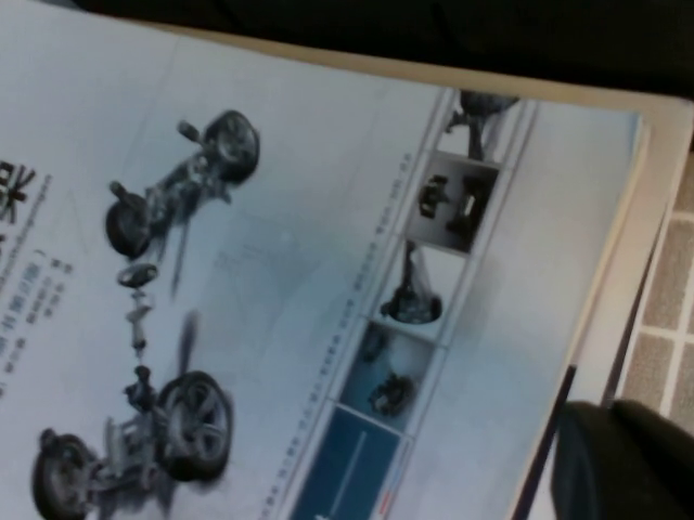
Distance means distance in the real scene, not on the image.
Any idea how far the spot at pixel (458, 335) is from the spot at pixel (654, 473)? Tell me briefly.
roughly 11.0 centimeters
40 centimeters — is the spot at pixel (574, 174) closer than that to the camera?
yes
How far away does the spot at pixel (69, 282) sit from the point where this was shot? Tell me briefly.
26.7 centimeters from the camera.
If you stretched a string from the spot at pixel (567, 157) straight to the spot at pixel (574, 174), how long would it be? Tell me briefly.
approx 0.6 centimeters
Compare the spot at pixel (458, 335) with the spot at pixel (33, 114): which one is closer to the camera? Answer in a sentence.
I'd say the spot at pixel (458, 335).
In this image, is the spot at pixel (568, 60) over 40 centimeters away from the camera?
no
